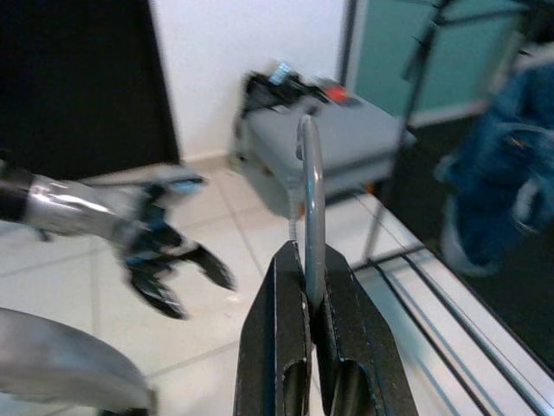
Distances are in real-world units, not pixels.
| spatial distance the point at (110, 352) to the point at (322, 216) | 59 centimetres |
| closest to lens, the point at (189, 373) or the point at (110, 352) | the point at (110, 352) |
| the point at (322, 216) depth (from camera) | 8 centimetres |
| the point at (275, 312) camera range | 7 centimetres |
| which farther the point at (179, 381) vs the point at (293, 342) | the point at (179, 381) |
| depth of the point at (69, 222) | 36 centimetres |
